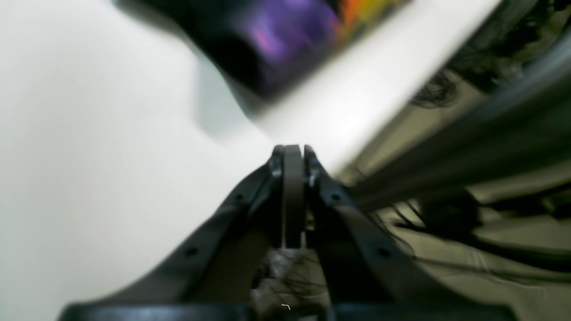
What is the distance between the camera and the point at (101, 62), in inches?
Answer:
7.5
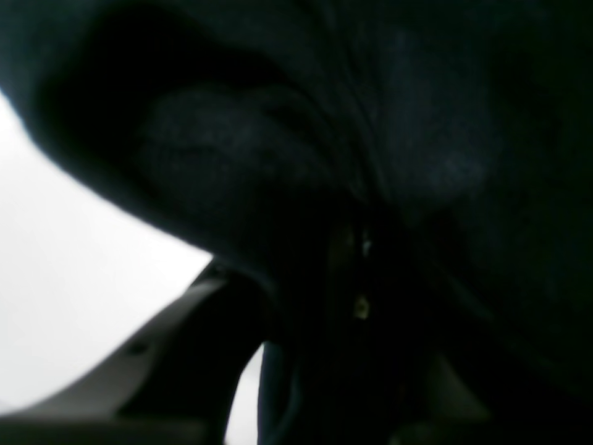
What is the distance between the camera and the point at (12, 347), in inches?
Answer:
9.6
